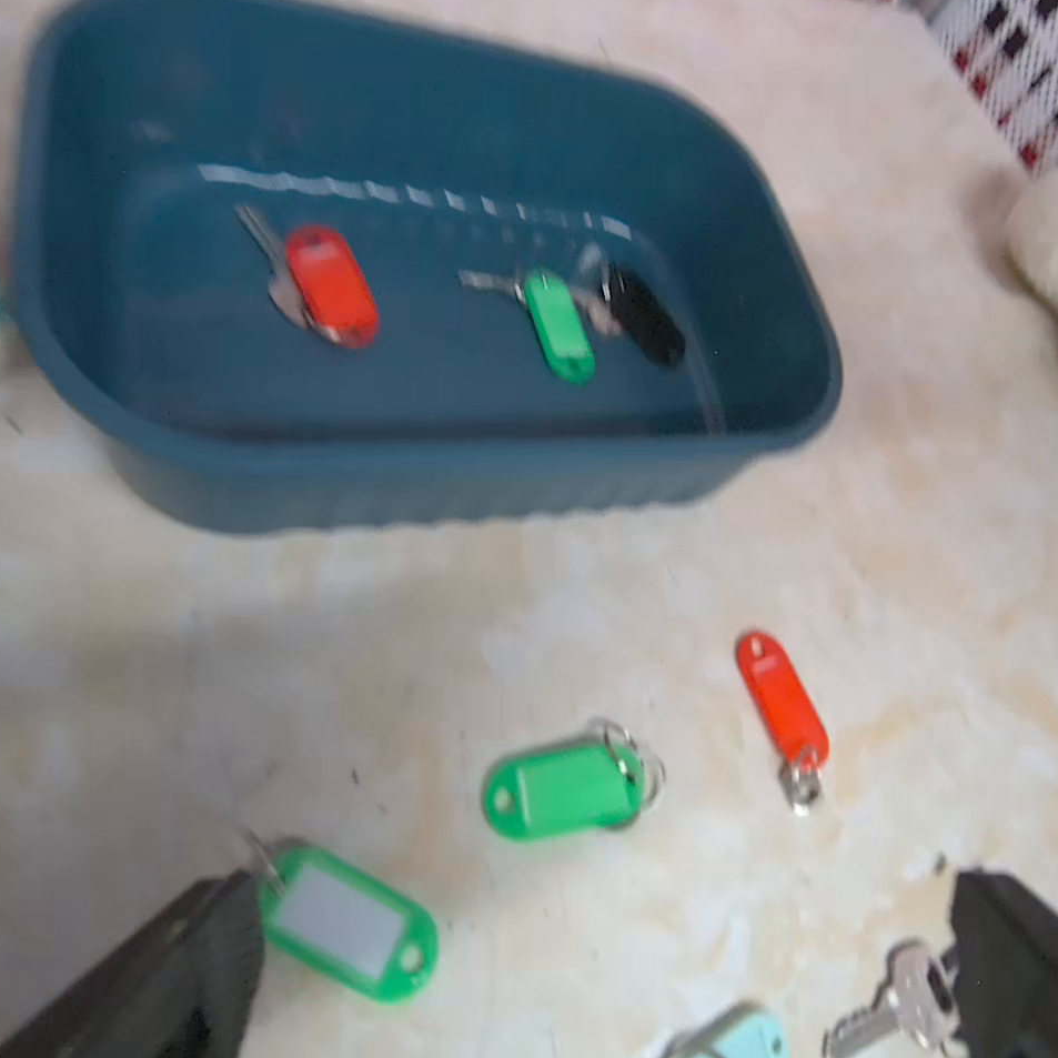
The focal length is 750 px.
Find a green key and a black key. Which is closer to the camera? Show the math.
Green key: at (339, 918), depth: about 19.1 cm
Black key: at (635, 308), depth: about 33.0 cm
Comparison: 19.1 < 33.0
Closer to the camera: green key
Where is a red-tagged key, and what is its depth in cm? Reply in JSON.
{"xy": [761, 658], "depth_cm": 27.8}
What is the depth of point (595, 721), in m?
0.245
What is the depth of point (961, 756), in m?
0.298
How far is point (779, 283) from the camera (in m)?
0.297
